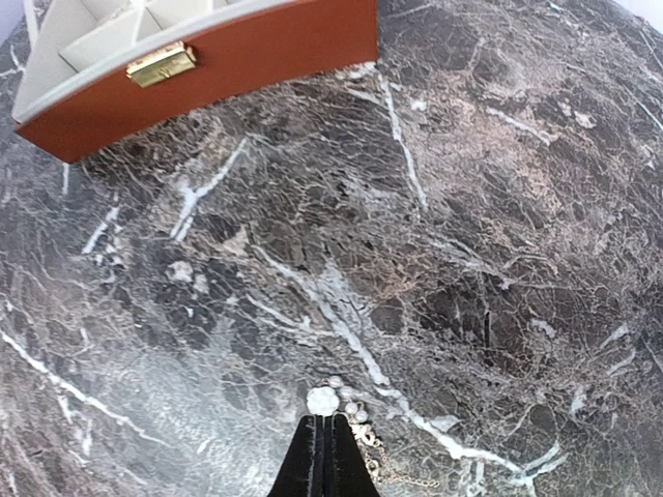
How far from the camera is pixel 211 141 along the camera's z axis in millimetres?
197

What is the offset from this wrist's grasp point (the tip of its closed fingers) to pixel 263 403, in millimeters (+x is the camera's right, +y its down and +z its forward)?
(-29, 24, 69)

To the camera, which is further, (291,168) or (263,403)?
(291,168)

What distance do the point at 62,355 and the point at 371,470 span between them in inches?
7.91

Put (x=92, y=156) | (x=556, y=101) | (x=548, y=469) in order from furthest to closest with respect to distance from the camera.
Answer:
(x=92, y=156), (x=556, y=101), (x=548, y=469)

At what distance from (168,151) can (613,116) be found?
28.9cm

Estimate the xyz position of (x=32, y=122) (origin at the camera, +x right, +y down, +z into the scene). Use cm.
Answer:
(-17.9, -7.8, 15.9)

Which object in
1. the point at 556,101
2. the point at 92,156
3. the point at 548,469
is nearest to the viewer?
the point at 548,469

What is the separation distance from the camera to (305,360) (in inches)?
6.47

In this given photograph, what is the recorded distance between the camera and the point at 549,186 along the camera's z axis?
0.16 metres

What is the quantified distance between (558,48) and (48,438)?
449 mm

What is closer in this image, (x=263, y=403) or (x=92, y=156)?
(x=263, y=403)

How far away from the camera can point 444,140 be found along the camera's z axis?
177mm

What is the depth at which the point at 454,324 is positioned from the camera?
0.518 feet

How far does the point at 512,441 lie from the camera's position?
0.14m

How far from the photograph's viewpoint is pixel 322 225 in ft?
0.58

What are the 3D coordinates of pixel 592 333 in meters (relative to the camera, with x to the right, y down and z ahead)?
(0.142, 0.044, 0.145)

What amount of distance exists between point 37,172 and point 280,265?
0.23m

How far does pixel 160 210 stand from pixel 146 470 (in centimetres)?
15.4

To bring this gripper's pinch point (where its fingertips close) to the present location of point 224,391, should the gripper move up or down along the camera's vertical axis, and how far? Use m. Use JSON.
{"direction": "down", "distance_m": 0.021}

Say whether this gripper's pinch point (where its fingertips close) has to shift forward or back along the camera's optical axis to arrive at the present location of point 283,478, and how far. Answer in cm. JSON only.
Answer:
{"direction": "back", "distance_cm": 3.1}

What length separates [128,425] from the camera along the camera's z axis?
168 millimetres

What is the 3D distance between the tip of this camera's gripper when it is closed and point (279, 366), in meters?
0.07

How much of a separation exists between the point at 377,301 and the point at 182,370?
0.11 m

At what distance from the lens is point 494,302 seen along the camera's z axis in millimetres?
157

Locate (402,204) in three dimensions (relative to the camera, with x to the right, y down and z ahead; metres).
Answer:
(0.040, -0.022, 0.174)
